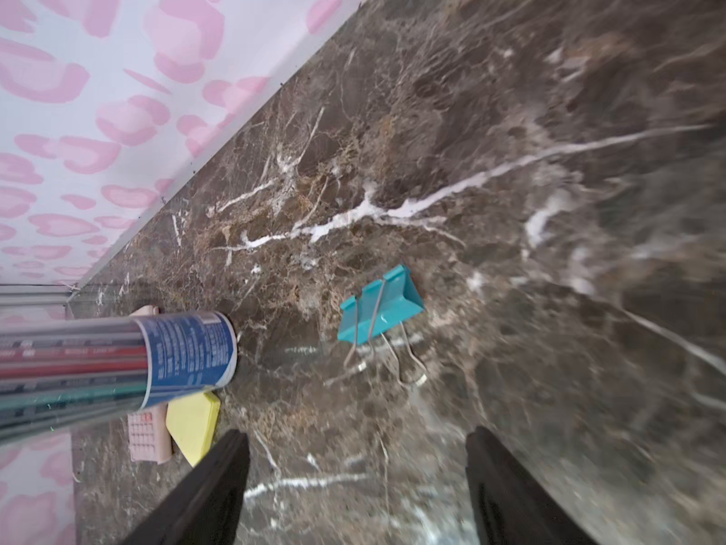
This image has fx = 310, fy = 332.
The side-to-side move that centers the gripper on the teal clip at pixel (396, 292) is 2.3 cm to the right.
In the gripper frame, the teal clip at pixel (396, 292)'s up/down displacement from the approach line is 0.6 cm up.
The approach-axis offset between the TCP and the teal clip at pixel (396, 292) is 8.0 cm.
